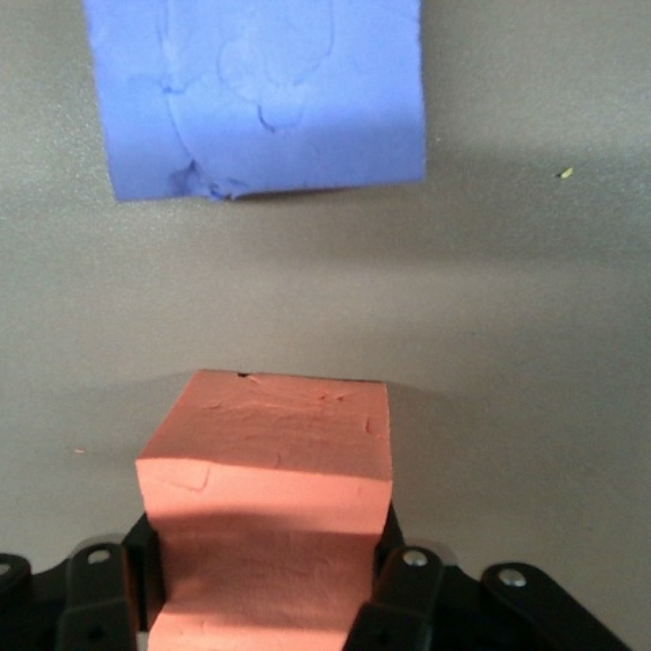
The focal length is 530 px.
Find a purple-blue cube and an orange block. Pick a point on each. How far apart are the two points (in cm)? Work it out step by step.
Purple-blue cube: pixel (265, 88), depth ≈ 9.5 cm
Orange block: pixel (266, 455), depth ≈ 12.6 cm
Gap across the image ≈ 7.4 cm
Depth gap = 12.6 - 9.5 = 3.1 cm
Straight-line distance = √(gap across the image² + depth gap²) = √(7.4² + 3.1²) = 8.0 cm
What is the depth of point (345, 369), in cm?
17.2
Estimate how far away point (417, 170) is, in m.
0.099
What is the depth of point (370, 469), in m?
0.123
